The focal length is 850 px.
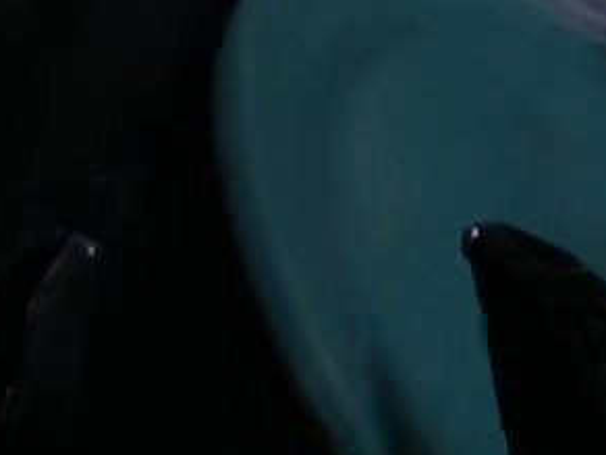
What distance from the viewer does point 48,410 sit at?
75 millimetres

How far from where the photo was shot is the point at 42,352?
0.261ft

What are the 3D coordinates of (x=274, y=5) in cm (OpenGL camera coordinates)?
(-0.7, 5.5, -20.4)

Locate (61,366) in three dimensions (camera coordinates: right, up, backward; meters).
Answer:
(-0.023, -0.013, -0.080)

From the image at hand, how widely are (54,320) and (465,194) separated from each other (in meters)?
0.15

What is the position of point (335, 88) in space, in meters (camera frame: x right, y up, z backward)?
(0.007, 0.033, -0.200)

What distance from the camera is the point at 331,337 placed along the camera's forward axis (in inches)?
5.69

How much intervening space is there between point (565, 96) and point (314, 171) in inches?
5.56

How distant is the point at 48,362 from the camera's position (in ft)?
0.26

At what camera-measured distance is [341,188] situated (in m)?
0.18

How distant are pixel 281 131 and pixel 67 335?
98 mm

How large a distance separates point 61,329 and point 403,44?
17.1 centimetres

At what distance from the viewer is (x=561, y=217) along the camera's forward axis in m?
0.24

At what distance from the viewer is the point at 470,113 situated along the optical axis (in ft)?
0.79

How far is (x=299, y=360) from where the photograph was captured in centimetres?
14.1

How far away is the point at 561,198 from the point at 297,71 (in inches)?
3.83

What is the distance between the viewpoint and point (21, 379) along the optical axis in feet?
0.25

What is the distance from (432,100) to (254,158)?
8.2 centimetres
